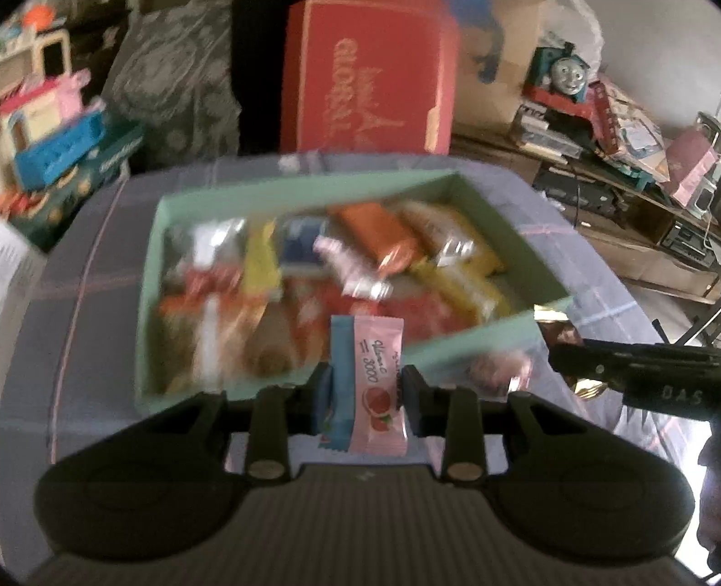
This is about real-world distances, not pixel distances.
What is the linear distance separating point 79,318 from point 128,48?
3.369 ft

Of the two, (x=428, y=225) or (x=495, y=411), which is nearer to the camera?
(x=495, y=411)

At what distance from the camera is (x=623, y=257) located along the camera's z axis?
0.92 m

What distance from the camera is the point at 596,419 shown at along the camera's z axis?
10.08 inches

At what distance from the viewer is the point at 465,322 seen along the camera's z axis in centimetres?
31.0

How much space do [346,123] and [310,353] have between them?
1.600ft

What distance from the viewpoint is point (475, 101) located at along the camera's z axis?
66.5 centimetres

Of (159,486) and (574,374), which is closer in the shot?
(159,486)

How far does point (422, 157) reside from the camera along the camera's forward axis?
1.889 feet

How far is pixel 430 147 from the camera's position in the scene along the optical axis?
62.7cm

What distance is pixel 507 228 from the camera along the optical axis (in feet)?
1.18

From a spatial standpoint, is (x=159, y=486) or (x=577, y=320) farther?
(x=577, y=320)

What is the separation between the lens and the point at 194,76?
69.3 centimetres

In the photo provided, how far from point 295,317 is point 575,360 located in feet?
0.71

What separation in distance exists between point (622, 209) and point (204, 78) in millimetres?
1410

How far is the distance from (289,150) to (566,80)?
2.166ft

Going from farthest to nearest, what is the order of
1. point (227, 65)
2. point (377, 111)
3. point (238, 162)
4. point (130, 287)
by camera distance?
point (227, 65)
point (377, 111)
point (238, 162)
point (130, 287)

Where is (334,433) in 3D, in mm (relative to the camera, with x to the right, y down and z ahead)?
(-10, 53, 121)

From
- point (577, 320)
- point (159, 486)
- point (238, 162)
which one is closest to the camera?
point (159, 486)

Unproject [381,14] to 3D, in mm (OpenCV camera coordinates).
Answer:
(37, -523, 477)

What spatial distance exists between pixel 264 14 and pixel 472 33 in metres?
0.47

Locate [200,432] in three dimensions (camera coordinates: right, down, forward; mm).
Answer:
(-38, 33, 69)

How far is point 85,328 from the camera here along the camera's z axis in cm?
25.4
